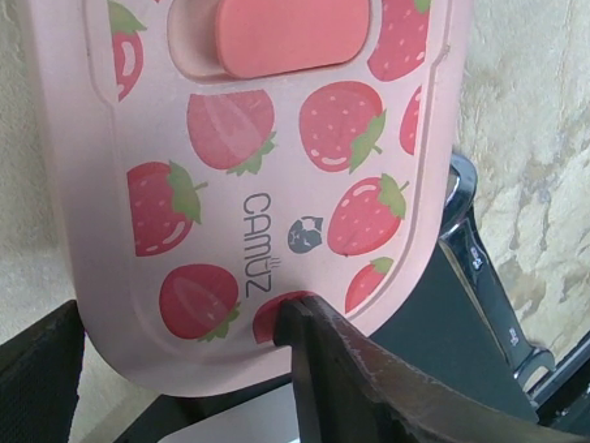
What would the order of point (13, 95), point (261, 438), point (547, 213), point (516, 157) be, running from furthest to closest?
point (547, 213)
point (516, 157)
point (261, 438)
point (13, 95)

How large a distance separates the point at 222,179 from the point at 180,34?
0.032 m

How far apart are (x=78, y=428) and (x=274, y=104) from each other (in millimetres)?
136

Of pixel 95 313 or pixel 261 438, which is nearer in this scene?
pixel 95 313

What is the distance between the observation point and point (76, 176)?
106 mm

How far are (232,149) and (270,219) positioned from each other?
0.021 metres

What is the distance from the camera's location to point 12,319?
161 mm

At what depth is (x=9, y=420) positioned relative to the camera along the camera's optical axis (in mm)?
89

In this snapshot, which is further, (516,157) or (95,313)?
(516,157)

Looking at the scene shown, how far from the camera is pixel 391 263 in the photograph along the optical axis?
0.526 ft

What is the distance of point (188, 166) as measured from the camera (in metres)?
0.117

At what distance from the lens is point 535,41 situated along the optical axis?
0.753 ft

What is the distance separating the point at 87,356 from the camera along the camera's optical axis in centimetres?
17.8

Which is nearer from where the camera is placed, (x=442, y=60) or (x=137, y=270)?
(x=137, y=270)

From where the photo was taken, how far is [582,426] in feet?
1.175

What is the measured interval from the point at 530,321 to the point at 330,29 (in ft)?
0.762

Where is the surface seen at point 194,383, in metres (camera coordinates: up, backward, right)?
(-0.041, -0.140, -0.026)

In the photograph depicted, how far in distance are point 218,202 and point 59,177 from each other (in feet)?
0.115

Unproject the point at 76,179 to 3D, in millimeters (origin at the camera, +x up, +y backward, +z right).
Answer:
(8, -107, -43)

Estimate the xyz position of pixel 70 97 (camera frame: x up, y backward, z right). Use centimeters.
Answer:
(2.3, -10.0, -4.2)

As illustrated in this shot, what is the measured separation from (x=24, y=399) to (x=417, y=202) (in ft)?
0.355

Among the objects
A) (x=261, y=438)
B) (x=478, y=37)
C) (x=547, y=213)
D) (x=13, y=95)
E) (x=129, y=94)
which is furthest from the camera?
(x=547, y=213)

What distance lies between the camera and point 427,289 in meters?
0.215
